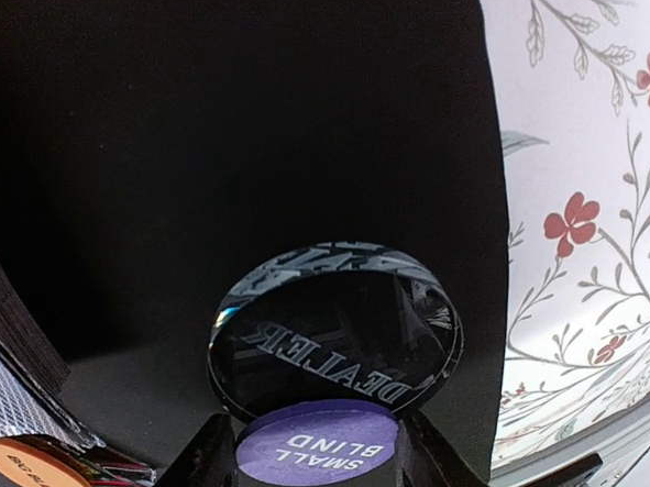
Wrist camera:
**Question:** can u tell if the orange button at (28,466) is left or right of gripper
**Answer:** left

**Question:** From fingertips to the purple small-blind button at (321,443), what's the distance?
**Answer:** around 0.8 cm

